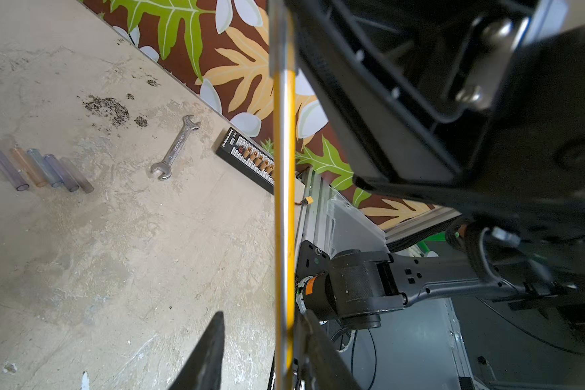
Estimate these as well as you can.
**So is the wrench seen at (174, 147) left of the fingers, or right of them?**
left

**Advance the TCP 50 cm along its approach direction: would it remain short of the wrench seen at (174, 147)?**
nope

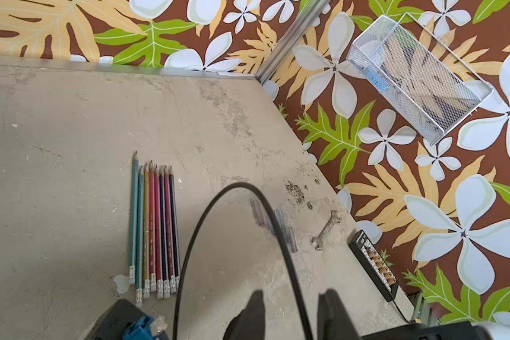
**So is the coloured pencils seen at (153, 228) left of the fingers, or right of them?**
left

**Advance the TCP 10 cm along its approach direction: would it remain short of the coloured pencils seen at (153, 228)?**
yep

